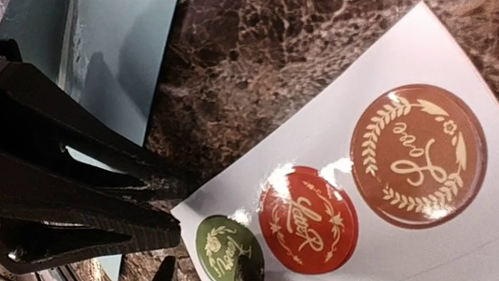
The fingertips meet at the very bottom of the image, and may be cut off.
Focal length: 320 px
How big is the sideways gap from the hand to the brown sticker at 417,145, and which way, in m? From here, 0.047 m to the right.
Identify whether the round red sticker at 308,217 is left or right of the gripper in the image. Pretty sure it's right.
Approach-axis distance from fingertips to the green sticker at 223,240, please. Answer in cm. Approx. 1.4 cm.
